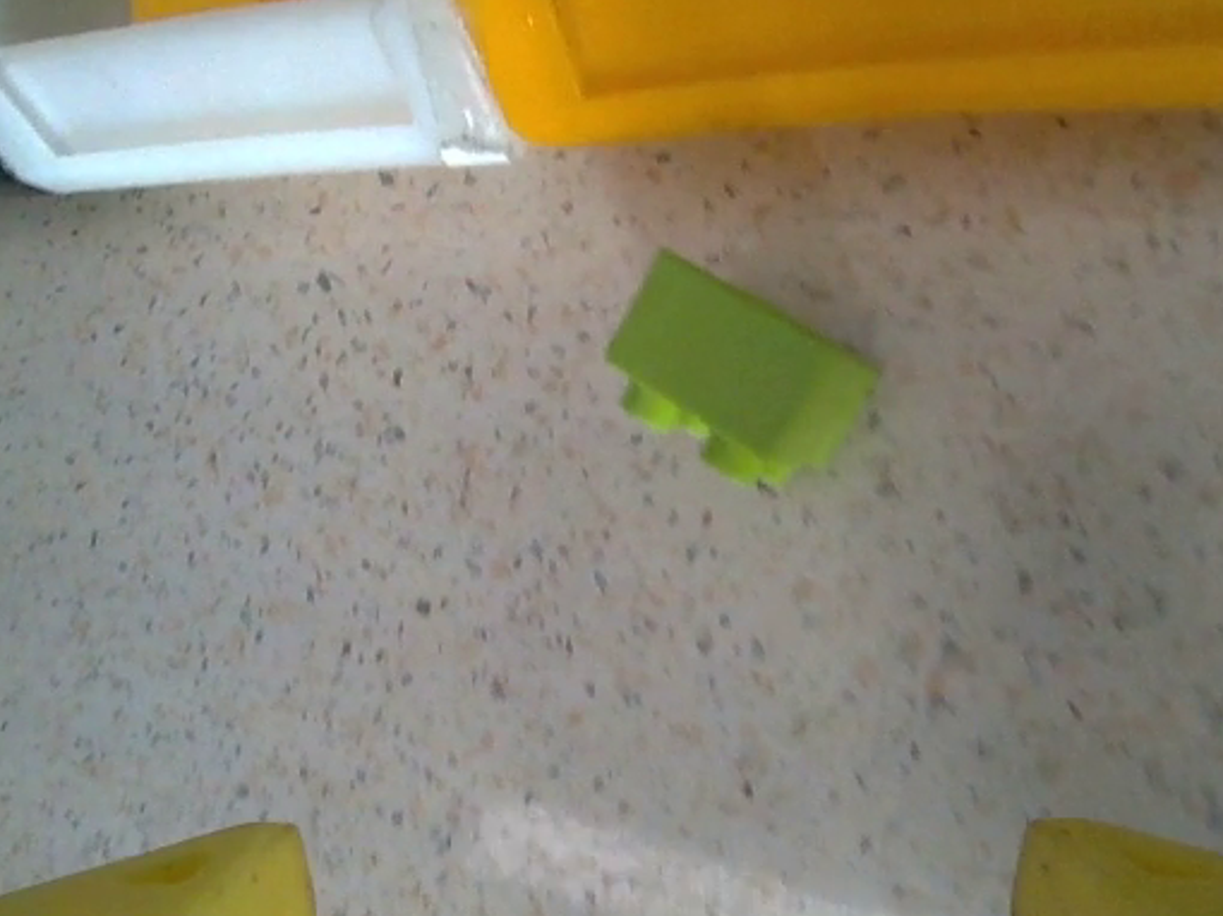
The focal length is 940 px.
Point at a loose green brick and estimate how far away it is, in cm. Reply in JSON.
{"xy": [744, 377], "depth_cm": 13.3}
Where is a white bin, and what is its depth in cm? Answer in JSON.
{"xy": [214, 92], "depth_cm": 16.3}
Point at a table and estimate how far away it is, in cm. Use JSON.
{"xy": [334, 559], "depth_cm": 20.6}
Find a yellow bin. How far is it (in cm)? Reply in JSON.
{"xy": [883, 68], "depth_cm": 12.1}
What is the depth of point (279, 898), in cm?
8.6
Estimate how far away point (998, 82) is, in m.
0.117
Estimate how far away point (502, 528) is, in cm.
18.8
